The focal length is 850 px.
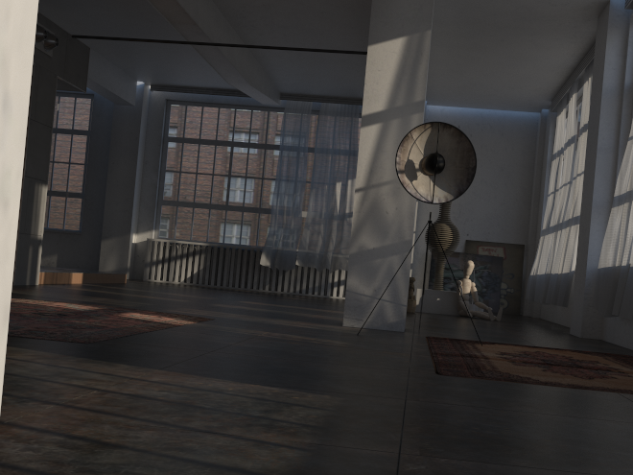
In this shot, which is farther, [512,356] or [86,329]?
[512,356]

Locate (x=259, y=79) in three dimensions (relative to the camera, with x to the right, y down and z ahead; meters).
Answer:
(-0.99, -2.75, 14.92)

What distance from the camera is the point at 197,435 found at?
243cm

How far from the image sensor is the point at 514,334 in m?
9.29

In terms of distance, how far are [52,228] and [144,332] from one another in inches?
512

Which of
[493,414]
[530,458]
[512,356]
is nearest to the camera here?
[530,458]

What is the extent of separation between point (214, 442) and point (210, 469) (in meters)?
0.31

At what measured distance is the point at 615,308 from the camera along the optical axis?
839 centimetres

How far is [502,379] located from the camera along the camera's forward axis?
457 centimetres

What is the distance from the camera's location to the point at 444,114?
667 inches

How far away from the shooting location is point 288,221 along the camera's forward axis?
669 inches

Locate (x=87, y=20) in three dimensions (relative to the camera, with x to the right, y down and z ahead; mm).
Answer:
(-3462, -3275, 13073)

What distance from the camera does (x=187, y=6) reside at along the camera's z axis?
10404mm

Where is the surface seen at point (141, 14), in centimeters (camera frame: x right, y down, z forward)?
(-253, -321, 1248)

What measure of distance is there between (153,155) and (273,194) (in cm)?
268

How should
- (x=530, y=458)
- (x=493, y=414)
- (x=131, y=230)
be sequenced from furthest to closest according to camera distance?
(x=131, y=230) → (x=493, y=414) → (x=530, y=458)

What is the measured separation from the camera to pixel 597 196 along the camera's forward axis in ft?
32.4

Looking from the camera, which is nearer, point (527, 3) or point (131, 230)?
point (527, 3)

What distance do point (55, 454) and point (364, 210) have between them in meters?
6.19

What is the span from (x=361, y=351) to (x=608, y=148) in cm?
564

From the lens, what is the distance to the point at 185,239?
1744cm

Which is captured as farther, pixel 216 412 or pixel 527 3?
pixel 527 3

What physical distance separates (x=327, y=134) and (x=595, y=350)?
10.1m
